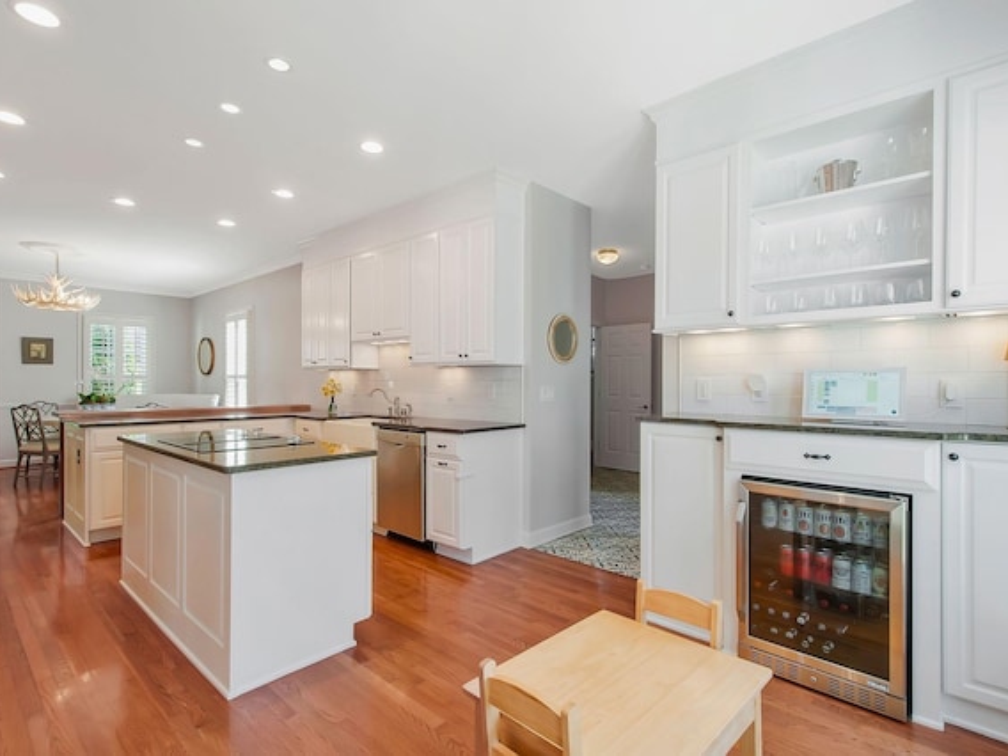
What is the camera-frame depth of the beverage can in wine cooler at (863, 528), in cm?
218.8
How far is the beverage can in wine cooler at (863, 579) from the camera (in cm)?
218.8
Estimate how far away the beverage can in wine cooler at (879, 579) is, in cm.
214.0
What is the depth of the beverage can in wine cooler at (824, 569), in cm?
227.7
